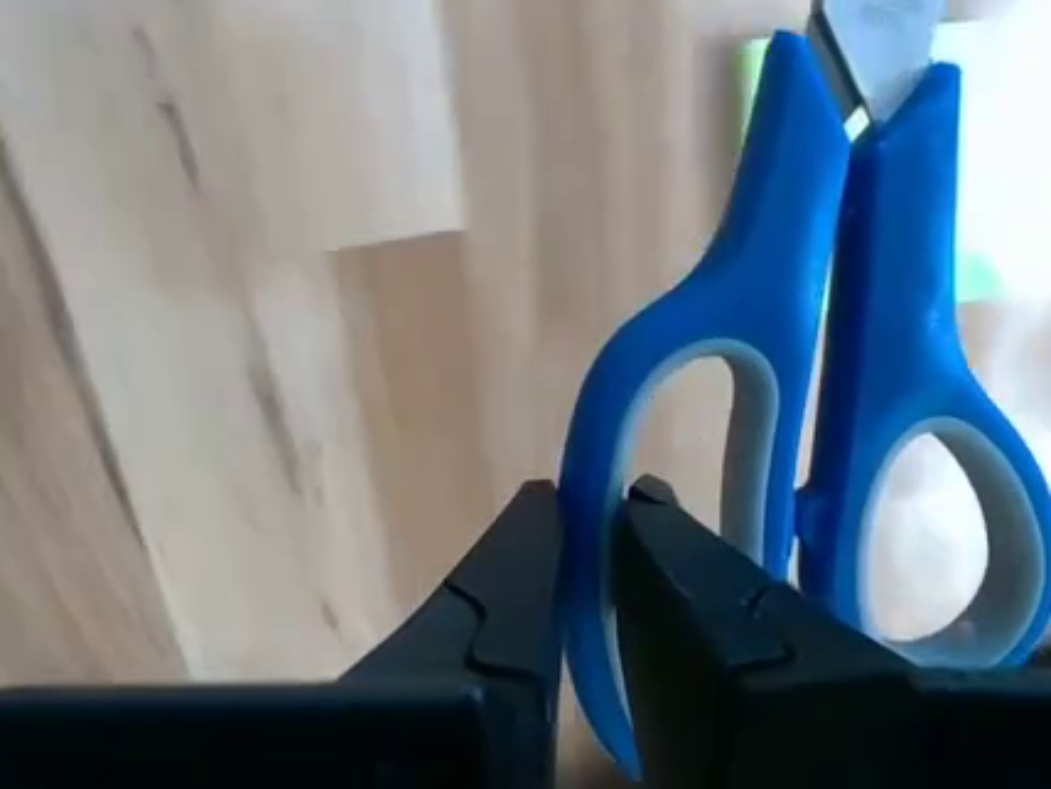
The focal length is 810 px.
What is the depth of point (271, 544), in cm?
19.4
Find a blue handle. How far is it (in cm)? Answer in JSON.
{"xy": [737, 313], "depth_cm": 9.9}
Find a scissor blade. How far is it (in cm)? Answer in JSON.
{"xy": [875, 1], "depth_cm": 10.1}
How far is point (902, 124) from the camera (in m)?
0.102
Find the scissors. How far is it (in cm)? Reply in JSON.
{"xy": [836, 197], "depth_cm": 10.1}
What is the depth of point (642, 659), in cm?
8.3
